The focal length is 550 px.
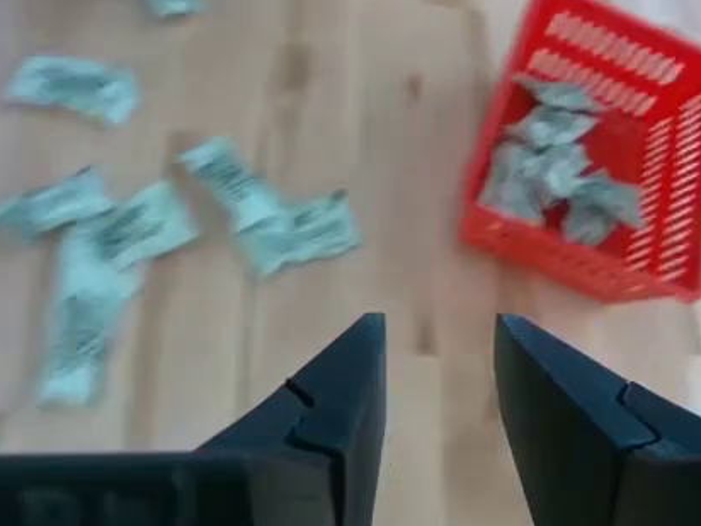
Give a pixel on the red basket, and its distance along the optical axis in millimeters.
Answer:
(606, 148), 310 millimeters

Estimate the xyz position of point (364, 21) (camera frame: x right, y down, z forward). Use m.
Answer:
(0.009, -0.143, 0.324)

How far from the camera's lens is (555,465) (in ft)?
0.242

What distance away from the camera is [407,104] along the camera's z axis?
0.306 m

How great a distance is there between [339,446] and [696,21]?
0.434 metres

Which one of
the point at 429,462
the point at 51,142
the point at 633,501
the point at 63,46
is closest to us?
the point at 633,501

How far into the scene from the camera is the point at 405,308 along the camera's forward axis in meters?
0.262

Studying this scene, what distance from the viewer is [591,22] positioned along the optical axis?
284 mm

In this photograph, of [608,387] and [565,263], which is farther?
[565,263]

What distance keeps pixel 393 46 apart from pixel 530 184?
117 mm

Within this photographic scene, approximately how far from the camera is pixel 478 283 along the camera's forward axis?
0.271m

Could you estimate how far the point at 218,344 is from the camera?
0.246 m

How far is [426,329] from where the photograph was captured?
10.20 inches

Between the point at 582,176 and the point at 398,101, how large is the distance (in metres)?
0.111

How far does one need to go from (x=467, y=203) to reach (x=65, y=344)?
169mm

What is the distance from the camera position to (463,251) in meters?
0.276

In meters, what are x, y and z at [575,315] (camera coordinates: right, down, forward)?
(0.113, 0.026, 0.271)

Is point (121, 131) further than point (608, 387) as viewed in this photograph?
Yes
